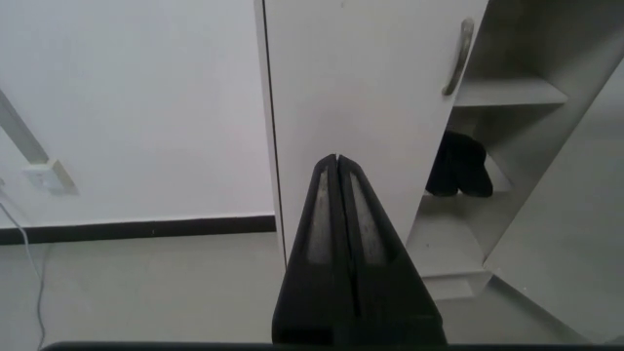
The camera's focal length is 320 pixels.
**Question:** From where the camera is, is the point at (409, 59) the more distant one compared to the point at (73, 232)?
a: Yes
b: No
**Answer:** b: No

**Question:** From where the camera is, is the point at (405, 130) the more distant one compared to the point at (247, 304)?
a: No
b: Yes
**Answer:** a: No

**Question:** depth of the point at (130, 149)
a: 125 centimetres
b: 71 centimetres
**Answer:** b: 71 centimetres

**Question:** The point at (42, 318) is how far from the camera?
a: 47 centimetres
b: 124 centimetres
c: 29 centimetres
d: 76 centimetres
**Answer:** d: 76 centimetres

**Question:** Find the distance between the point at (124, 331) and the camera.
a: 74 centimetres
b: 134 centimetres
**Answer:** a: 74 centimetres

**Question:** what is distance between the point at (124, 331) and the point at (130, 149)
a: 43 centimetres
b: 12 centimetres
c: 23 centimetres
d: 6 centimetres
**Answer:** a: 43 centimetres

